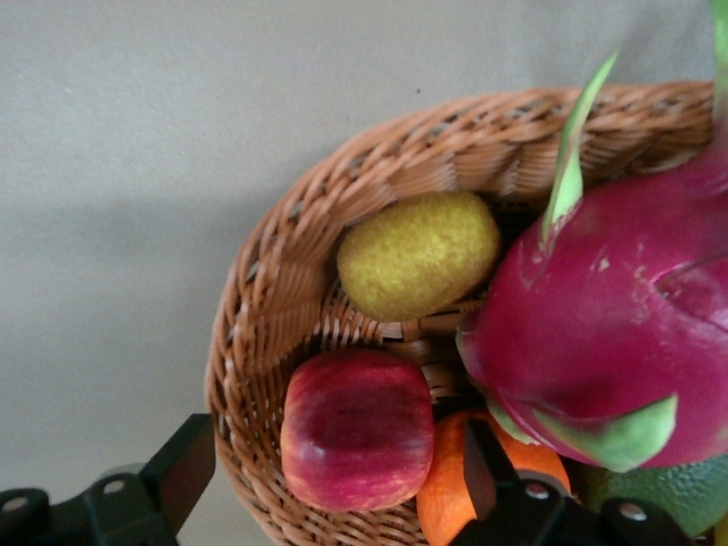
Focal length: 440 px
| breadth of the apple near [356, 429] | 6 centimeters |
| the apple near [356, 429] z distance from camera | 17 centimeters |
